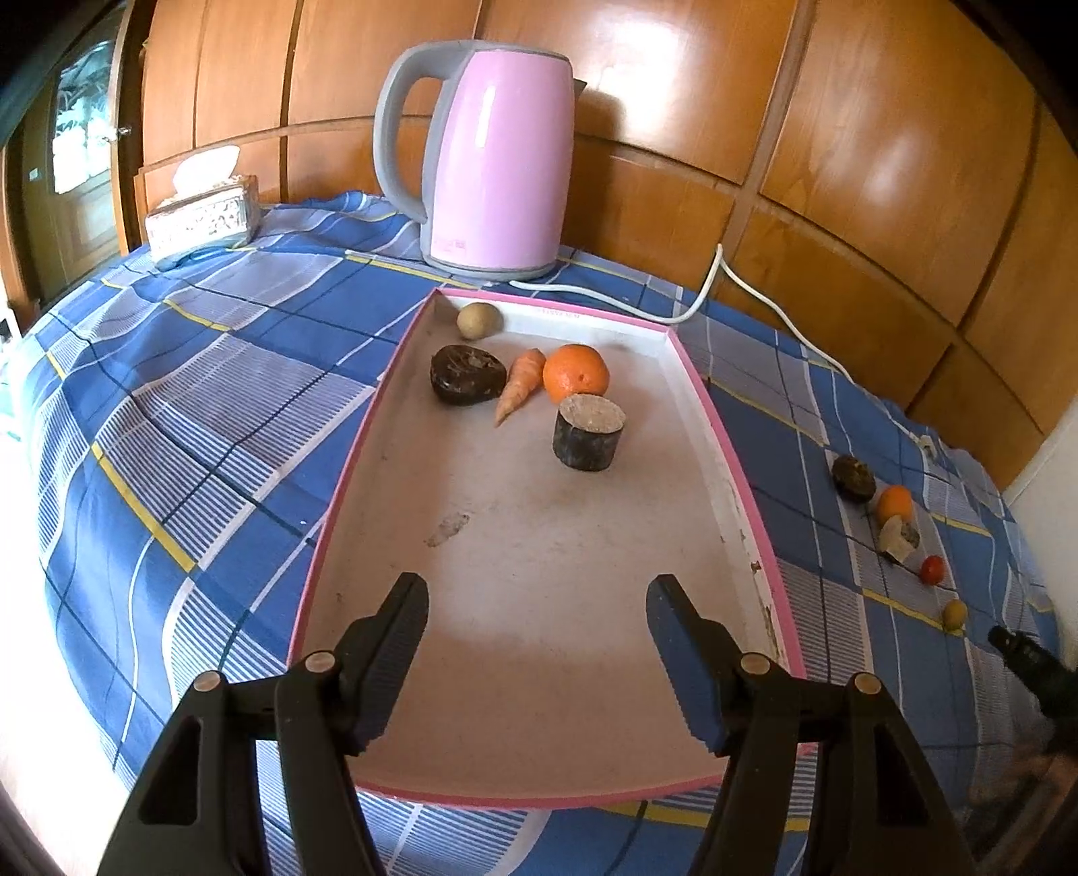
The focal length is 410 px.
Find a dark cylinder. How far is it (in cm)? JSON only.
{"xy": [589, 424], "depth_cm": 20.3}
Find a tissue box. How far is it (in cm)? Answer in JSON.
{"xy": [226, 214], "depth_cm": 36.1}
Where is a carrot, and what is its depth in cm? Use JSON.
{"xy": [525, 375], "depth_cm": 23.8}
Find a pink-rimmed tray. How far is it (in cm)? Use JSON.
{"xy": [537, 695], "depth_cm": 13.6}
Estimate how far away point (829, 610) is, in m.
0.189
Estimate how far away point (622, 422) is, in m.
0.206
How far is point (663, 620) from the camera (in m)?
0.096
